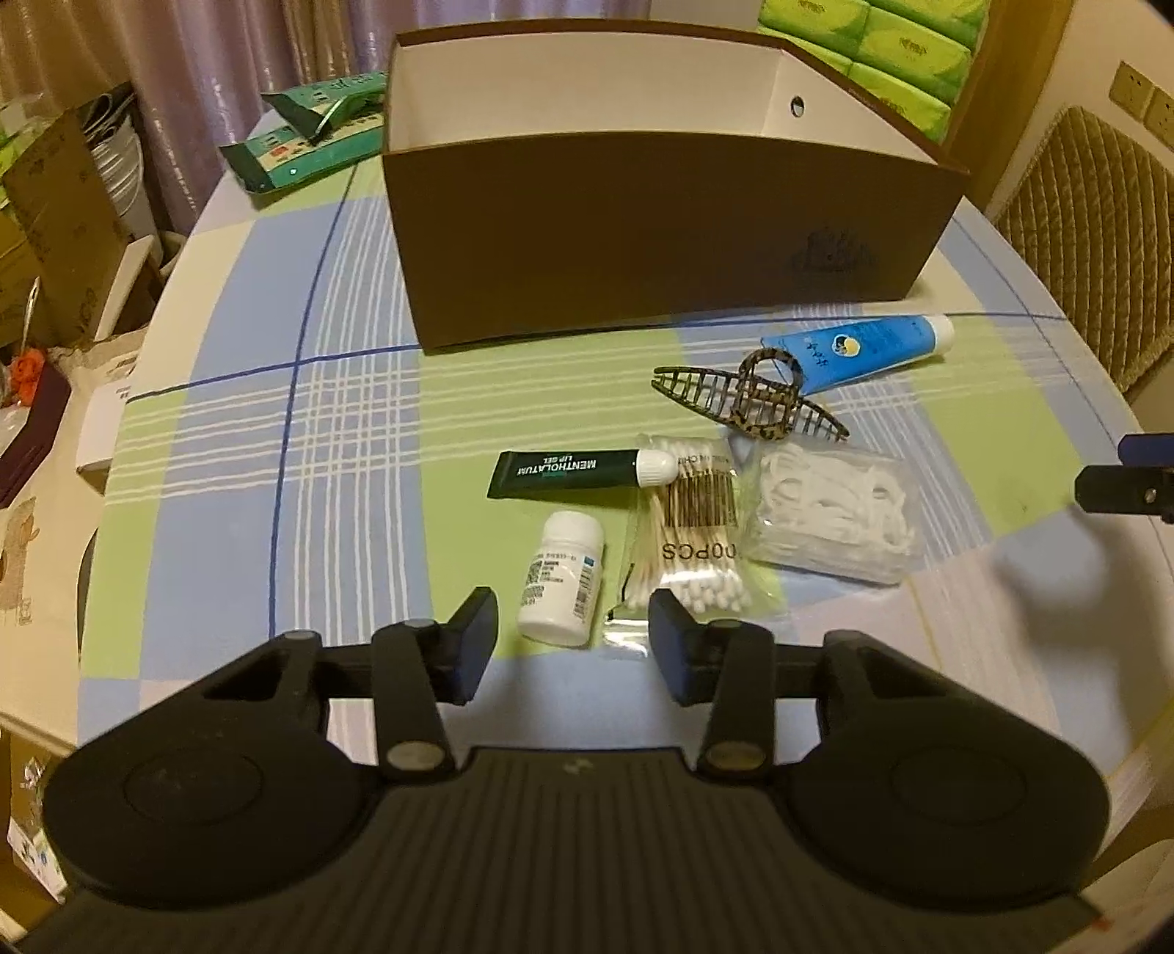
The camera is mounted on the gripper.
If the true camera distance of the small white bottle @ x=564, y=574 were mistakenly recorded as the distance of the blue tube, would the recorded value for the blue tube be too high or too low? Too low.
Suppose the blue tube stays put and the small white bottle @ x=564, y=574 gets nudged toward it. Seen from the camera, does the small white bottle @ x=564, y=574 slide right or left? Right.
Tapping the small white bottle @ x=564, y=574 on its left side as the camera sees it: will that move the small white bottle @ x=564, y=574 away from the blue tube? No.
